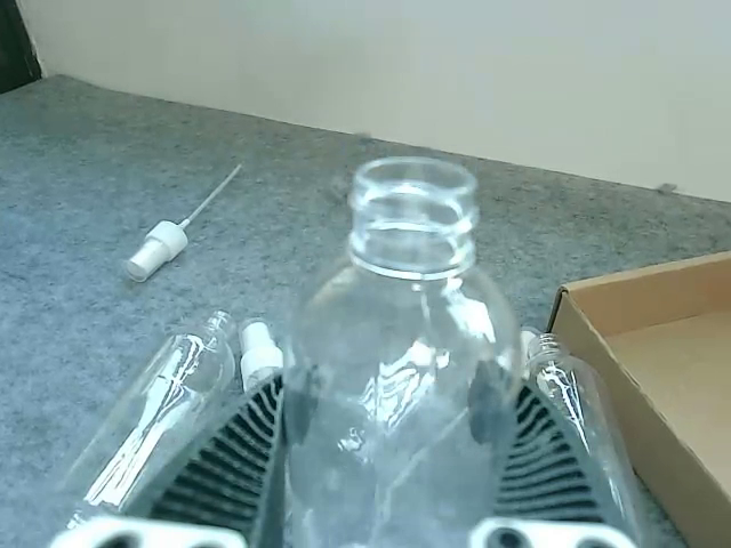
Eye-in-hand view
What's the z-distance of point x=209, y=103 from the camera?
0.574 m.
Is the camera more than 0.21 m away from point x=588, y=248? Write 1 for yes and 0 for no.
1
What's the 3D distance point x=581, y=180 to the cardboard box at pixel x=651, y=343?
0.191 m.
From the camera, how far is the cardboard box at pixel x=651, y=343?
0.280 m.
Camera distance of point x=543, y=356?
0.241 m.
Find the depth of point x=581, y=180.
0.431 m.
